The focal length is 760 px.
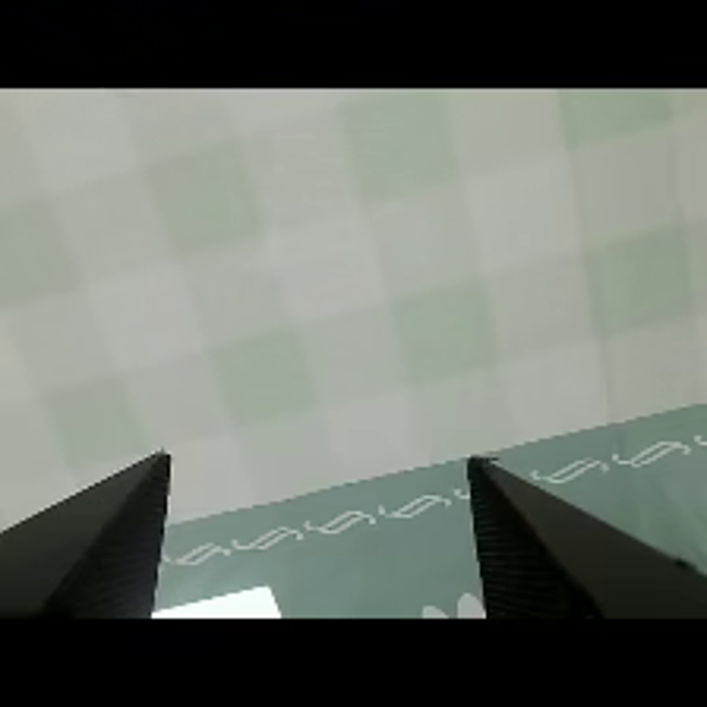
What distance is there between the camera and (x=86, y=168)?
298mm

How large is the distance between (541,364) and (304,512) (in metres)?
0.125

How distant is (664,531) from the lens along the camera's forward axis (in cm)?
34.6

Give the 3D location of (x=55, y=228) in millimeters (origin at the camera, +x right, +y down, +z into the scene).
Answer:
(-111, -55, 307)

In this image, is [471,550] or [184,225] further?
[471,550]

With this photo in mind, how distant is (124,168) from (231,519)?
0.162 m

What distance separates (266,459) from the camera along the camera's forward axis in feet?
1.114

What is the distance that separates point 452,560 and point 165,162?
21.8cm

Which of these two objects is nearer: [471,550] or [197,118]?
[197,118]

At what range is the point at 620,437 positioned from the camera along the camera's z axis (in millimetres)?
330

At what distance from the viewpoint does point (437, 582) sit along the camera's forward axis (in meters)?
0.359

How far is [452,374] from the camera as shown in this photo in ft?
1.057

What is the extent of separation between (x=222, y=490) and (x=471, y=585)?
126 mm

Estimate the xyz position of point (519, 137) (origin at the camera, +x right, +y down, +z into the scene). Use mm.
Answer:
(72, -87, 287)

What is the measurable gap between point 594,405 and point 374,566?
0.125 meters

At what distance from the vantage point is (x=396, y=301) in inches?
12.29

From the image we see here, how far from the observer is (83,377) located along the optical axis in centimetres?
32.9

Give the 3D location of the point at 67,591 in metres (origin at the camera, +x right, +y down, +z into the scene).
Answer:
(-0.030, 0.026, 0.086)

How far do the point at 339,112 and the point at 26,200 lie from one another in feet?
0.424

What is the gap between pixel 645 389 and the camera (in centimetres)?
32.2
